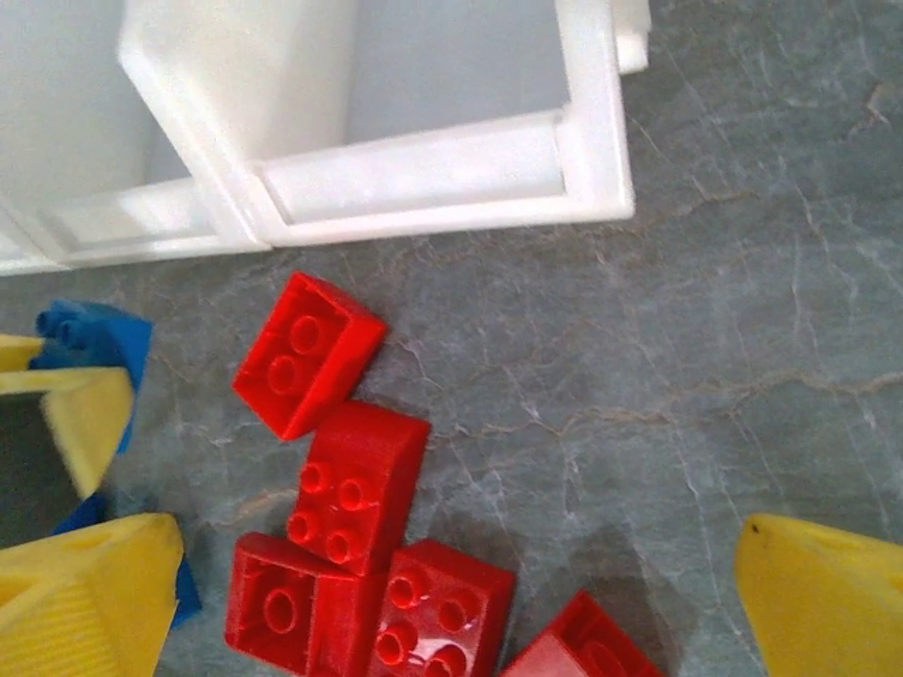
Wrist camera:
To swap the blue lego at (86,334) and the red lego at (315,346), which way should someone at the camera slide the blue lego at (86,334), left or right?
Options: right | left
right
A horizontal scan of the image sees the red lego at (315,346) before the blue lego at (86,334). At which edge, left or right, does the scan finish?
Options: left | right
left
